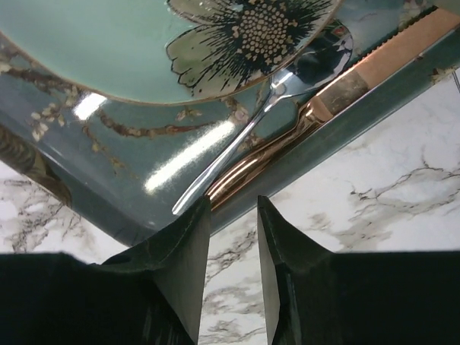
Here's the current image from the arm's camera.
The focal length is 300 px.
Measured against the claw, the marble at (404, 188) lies right.
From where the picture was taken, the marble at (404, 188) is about 220mm away.
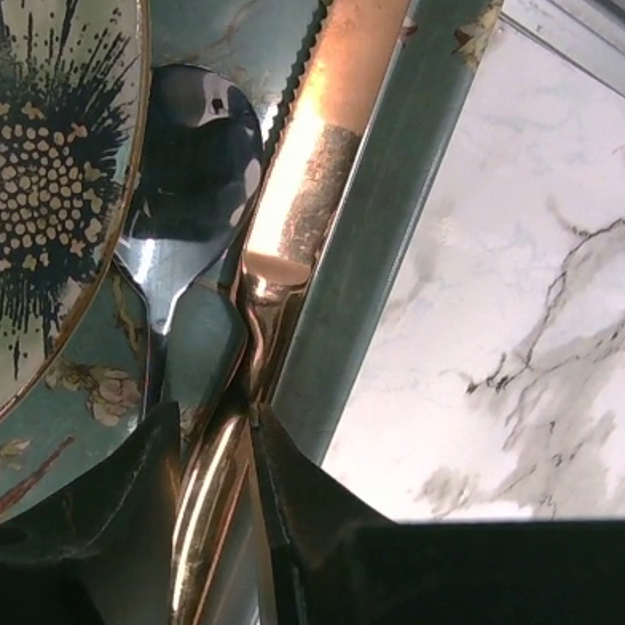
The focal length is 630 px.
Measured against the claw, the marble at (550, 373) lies right.
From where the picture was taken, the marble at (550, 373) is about 190mm away.
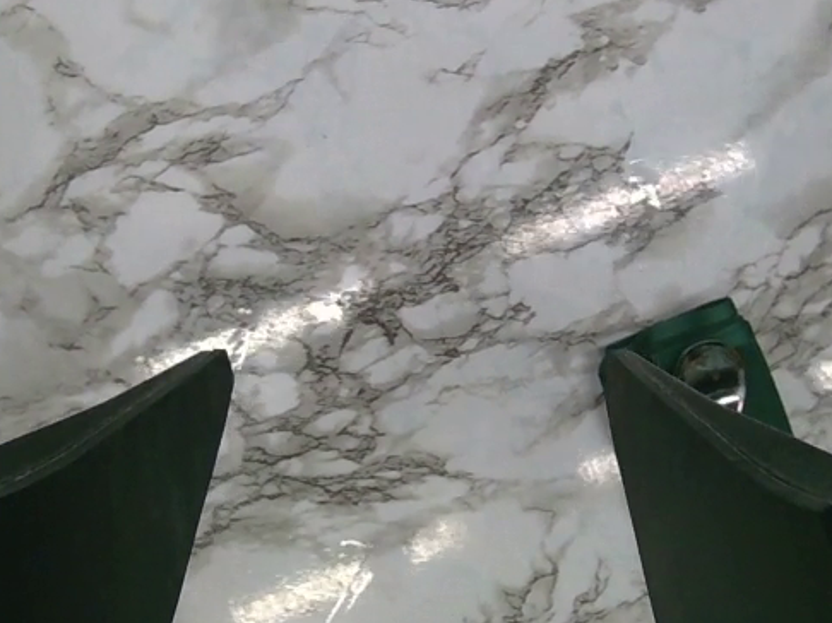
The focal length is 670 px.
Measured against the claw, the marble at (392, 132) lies left.
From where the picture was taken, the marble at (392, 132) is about 346mm away.
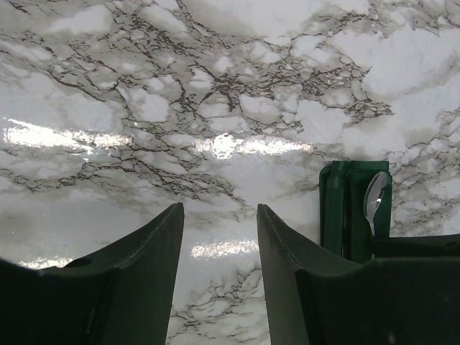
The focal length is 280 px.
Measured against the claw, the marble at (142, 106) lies left.
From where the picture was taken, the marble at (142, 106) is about 211mm away.
